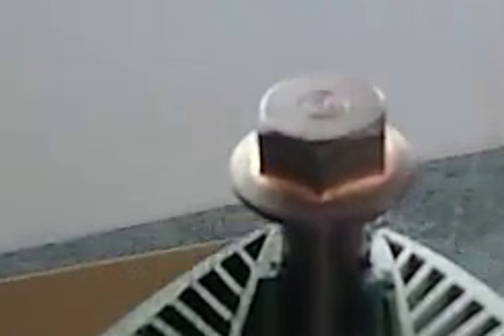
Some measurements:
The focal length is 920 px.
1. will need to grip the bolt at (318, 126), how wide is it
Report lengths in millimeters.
14 mm
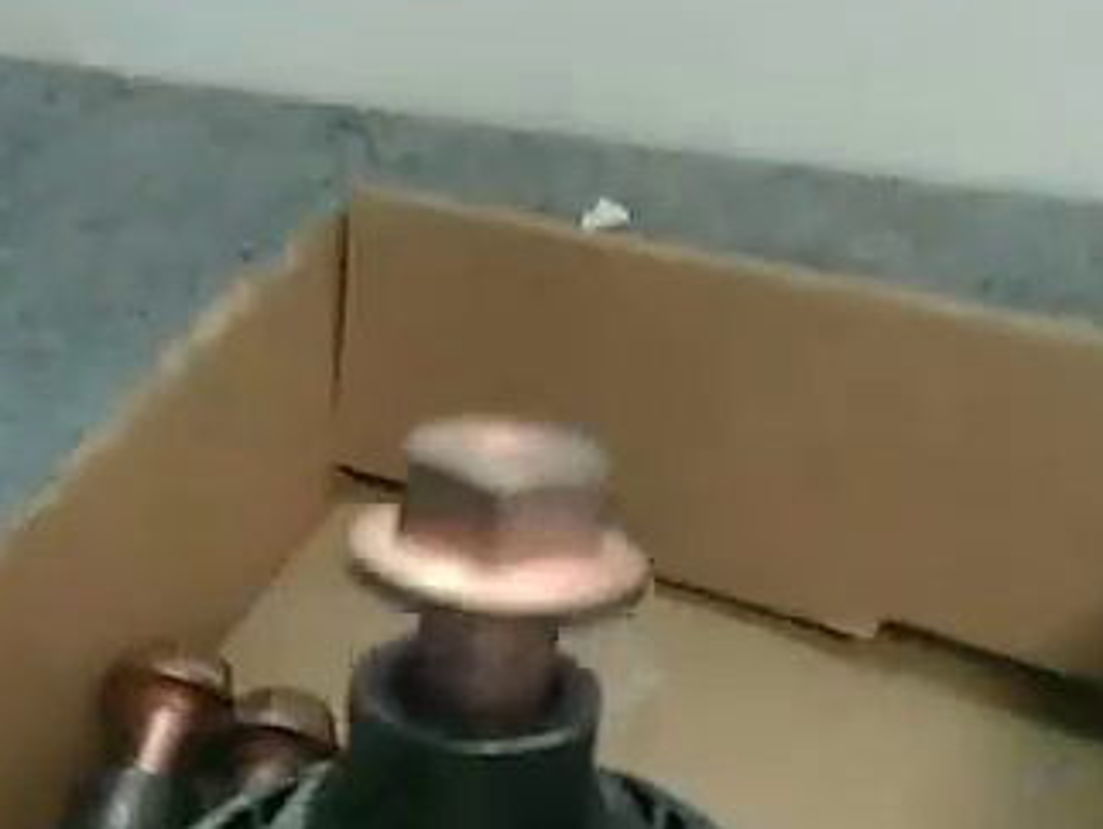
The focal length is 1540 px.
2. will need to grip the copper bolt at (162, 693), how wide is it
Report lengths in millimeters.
16 mm
